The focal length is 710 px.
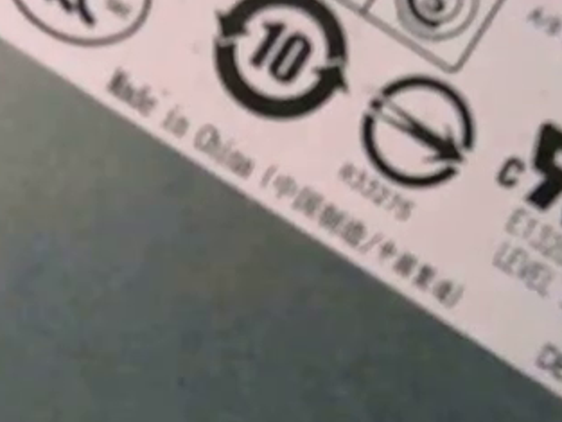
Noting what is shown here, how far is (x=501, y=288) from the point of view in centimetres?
3.8

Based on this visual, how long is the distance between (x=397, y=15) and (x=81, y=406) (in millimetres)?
27

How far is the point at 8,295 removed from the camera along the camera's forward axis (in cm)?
3.7

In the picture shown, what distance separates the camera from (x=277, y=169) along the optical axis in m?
0.038

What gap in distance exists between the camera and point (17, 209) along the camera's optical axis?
37 millimetres

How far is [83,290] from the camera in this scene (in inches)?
1.45

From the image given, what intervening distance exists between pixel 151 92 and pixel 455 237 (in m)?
0.018

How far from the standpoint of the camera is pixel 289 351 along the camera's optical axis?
3.7 cm

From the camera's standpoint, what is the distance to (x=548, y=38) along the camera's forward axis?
1.54 inches

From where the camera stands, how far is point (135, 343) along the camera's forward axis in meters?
0.037

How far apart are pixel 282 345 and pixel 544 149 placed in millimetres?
17

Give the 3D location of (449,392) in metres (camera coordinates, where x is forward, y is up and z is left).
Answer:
(0.037, -0.010, -0.009)

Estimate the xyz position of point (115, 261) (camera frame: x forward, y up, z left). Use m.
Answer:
(0.037, -0.003, 0.009)

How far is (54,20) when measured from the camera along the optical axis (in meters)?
0.038

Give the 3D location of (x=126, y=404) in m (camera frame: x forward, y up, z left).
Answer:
(0.036, -0.010, 0.008)

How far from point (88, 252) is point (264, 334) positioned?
10mm
